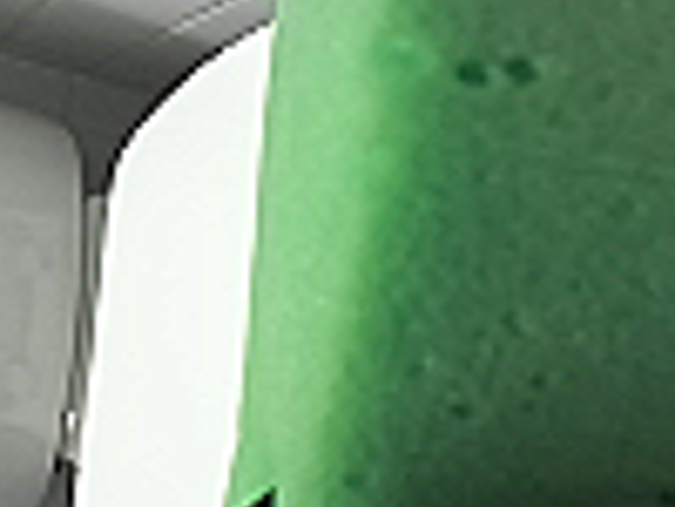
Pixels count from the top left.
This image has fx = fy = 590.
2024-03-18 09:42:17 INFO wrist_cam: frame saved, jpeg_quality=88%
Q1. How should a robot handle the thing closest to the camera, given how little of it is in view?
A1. Back away slowly to see the whole thing before trying to grip it.

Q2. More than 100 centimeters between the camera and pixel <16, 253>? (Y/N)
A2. N.

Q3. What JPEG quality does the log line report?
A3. 88%

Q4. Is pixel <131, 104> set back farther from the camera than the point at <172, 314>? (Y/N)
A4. Y.

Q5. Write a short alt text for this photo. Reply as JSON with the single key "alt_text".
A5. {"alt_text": "Blurry close-up of a speckled green surface, with a bright white area and grey shapes to its left"}

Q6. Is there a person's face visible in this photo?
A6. No, there's no face visible in the photo.

